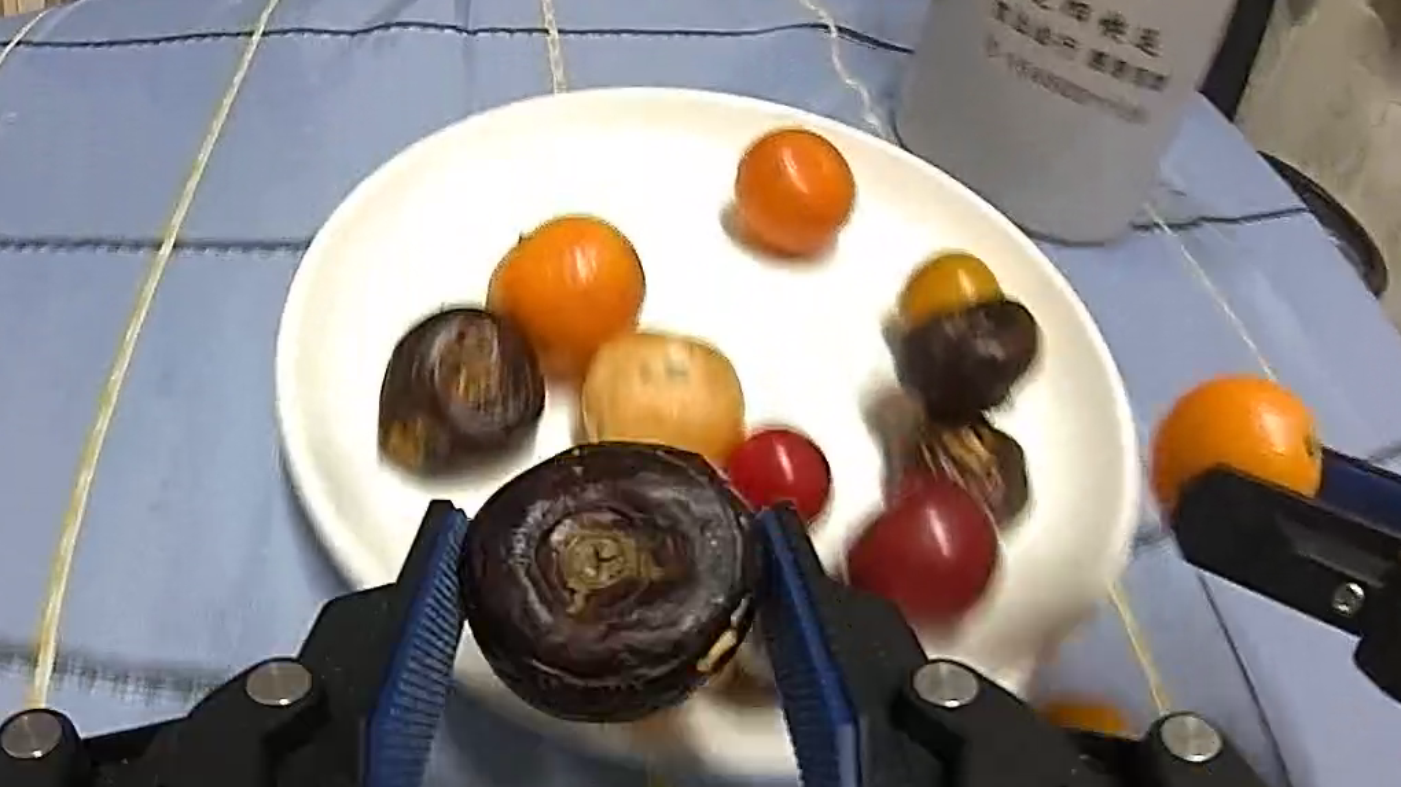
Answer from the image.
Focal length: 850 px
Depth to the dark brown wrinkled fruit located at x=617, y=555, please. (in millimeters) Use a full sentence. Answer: The dark brown wrinkled fruit located at x=617, y=555 sits 108 millimeters from the camera.
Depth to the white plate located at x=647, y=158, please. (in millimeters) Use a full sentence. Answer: The white plate located at x=647, y=158 sits 323 millimeters from the camera.
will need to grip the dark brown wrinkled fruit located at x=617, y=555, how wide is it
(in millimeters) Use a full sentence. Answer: To grasp the dark brown wrinkled fruit located at x=617, y=555, the gripper must open about 39 millimeters.
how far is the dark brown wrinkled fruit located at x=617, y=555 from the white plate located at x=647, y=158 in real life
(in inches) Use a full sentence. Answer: The segment joining the white plate located at x=647, y=158 and the dark brown wrinkled fruit located at x=617, y=555 has a length of 9.2 inches.
